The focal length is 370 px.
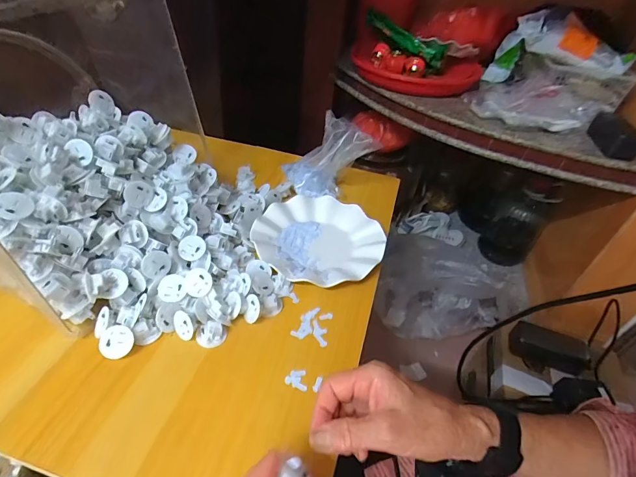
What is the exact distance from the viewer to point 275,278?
472mm

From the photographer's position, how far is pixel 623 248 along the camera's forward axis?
2.660ft

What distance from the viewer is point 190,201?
489 millimetres

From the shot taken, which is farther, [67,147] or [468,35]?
[468,35]

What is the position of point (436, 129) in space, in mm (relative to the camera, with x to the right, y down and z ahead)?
(279, -258, 867)

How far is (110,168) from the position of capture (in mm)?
446

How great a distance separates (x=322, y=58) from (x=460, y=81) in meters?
0.470

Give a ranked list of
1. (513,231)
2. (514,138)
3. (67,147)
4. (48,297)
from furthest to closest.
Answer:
(513,231) > (514,138) > (67,147) > (48,297)

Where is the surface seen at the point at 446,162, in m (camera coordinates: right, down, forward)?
(0.435, -0.259, 1.241)

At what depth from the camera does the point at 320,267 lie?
507mm

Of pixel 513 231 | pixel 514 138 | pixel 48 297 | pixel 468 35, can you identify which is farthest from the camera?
pixel 513 231

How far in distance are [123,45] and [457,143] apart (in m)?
0.753

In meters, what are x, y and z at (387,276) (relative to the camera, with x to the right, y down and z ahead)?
(0.209, 0.114, 1.096)

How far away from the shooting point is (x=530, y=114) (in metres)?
0.778

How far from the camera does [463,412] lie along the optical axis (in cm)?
28.8

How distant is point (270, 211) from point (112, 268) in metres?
0.228

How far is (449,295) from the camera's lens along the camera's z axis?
3.408 feet

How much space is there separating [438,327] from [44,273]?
0.946 metres

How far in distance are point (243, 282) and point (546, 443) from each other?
336 mm

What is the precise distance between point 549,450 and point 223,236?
410 mm

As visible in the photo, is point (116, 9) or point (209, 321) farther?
point (116, 9)

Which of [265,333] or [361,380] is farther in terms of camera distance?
[265,333]

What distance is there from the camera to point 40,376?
1.187 feet
